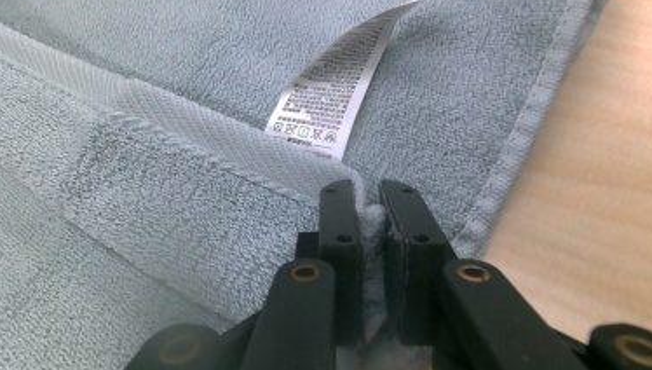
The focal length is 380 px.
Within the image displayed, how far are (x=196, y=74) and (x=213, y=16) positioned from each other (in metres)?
0.04

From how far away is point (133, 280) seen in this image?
106 millimetres

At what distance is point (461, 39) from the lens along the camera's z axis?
0.420ft

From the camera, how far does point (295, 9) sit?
17.1 centimetres

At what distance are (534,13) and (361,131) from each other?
0.228 ft

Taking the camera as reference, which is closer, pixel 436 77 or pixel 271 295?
pixel 271 295

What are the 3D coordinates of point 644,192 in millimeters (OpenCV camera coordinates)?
(92, 2, 108)

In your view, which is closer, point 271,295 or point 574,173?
point 271,295

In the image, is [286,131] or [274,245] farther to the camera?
[286,131]

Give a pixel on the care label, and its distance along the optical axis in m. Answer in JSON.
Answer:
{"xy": [339, 79], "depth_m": 0.138}

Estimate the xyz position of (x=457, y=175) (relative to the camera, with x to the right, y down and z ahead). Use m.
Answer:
(0.034, -0.002, 0.098)

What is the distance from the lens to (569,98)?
11.8cm

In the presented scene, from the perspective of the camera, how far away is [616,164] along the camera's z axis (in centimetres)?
11.3

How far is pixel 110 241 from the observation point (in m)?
0.12

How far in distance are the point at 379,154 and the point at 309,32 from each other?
7.8 cm

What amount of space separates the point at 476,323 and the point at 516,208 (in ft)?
0.19

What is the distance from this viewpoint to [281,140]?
11.8 centimetres

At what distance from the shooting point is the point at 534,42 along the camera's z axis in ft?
0.38
